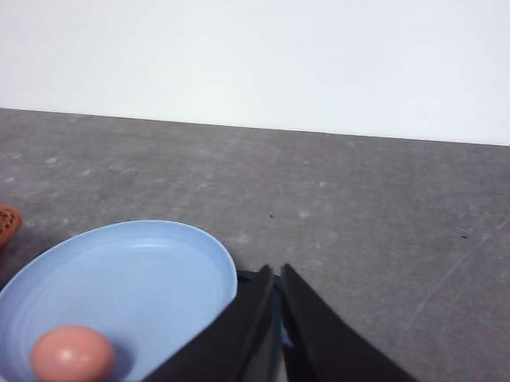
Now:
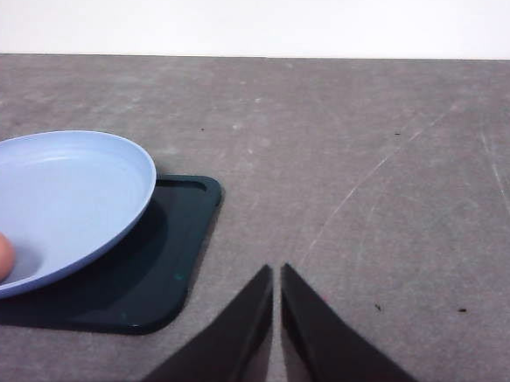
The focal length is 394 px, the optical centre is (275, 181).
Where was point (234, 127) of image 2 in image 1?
[302, 215]
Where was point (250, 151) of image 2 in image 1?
[318, 246]
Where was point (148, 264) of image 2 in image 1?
hidden
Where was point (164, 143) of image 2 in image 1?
[236, 230]
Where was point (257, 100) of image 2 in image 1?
[321, 184]
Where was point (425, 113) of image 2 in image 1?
[491, 213]
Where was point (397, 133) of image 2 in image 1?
[464, 236]
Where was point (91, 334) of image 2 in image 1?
out of view
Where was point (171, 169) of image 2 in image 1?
[245, 261]
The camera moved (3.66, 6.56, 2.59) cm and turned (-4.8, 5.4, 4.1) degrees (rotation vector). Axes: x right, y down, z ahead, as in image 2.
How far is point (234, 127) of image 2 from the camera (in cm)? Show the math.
Same point in image 1: (302, 215)
Lens distortion: small
Without the rotation = (302, 215) rotated by (4.8, -5.4, -4.1) degrees = (266, 181)
Shift in y = 181 − 127 = 54 px
Pixels from centre = 181 − 181 = 0 px
Depth = (focal length × move down − pixels from centre × move ahead) ÷ shift = (394 × 6.56 − 0 × 2.59) ÷ 54 = (2584.64 − 0) ÷ 54 = 2584.64 ÷ 54 = 47.9 cm
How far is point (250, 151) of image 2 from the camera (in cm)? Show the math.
Same point in image 1: (318, 246)
Lens distortion: small
Without the rotation = (318, 246) rotated by (4.8, -5.4, -4.1) degrees = (284, 210)
Shift in y = 210 − 151 = 59 px
Pixels from centre = 210 − 181 = 29 px
Depth = (focal length × move down − pixels from centre × move ahead) ÷ shift = (394 × 6.56 − 29 × 2.59) ÷ 59 = (2584.64 − 75.11) ÷ 59 = 2509.53 ÷ 59 = 42.5 cm
